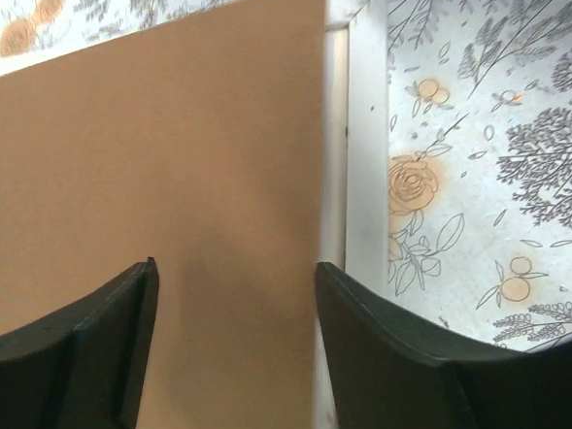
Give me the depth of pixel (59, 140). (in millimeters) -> 250 millimeters
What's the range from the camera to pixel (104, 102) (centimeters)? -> 24.3 centimeters
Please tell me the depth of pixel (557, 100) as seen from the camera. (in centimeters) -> 20.7 centimeters
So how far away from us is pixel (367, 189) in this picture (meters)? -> 0.197 meters
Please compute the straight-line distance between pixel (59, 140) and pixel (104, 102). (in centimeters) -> 4.0 centimeters
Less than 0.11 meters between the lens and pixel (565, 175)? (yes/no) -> no
